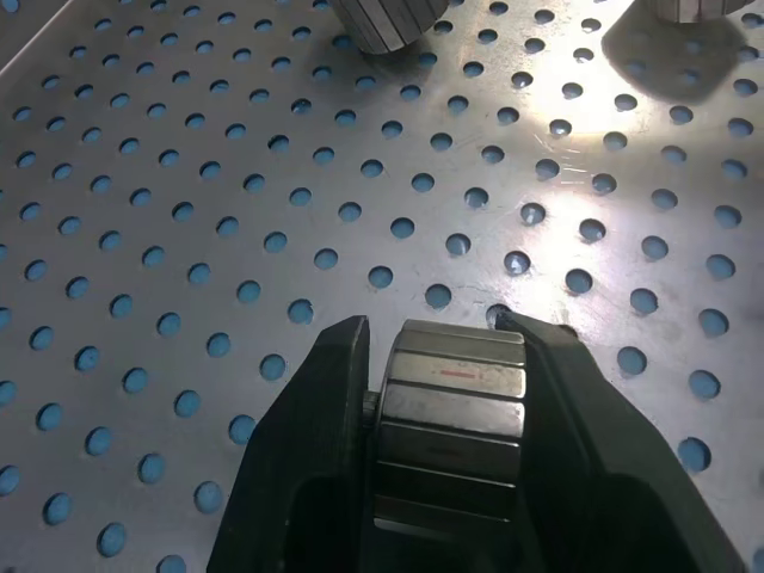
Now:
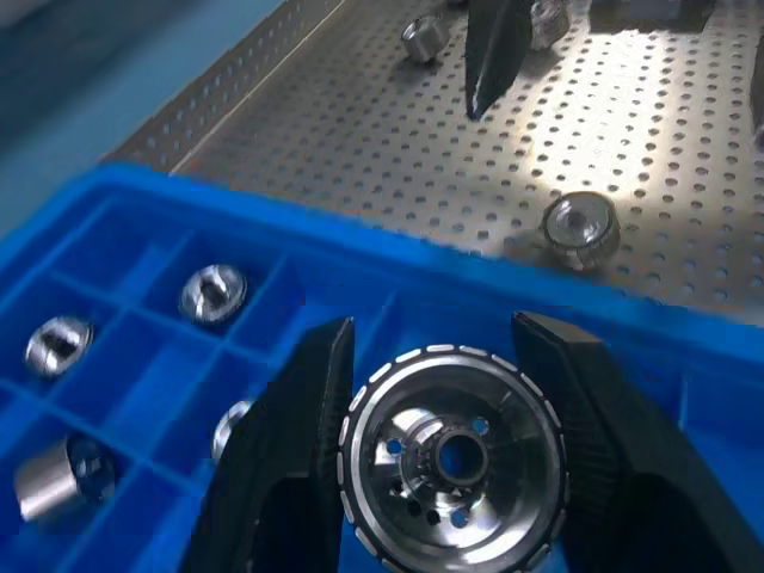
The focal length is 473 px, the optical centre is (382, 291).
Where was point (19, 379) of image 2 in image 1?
out of view
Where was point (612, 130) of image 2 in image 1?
out of view
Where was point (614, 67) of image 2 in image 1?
out of view
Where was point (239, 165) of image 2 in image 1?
out of view
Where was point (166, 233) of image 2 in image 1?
out of view
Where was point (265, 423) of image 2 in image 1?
on the gripper
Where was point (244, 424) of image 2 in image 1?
on the gripper
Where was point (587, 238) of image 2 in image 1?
out of view
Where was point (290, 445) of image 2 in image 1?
on the gripper
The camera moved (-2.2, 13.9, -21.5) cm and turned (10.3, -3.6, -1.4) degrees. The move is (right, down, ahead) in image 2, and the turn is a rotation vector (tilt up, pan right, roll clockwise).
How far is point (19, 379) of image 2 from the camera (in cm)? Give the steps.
Same point in image 1: out of view, so can't triangulate
Depth by eye ≈ 22.5 cm
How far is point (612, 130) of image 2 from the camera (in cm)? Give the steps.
Same point in image 1: out of view, so can't triangulate
Depth by eye ≈ 30.4 cm
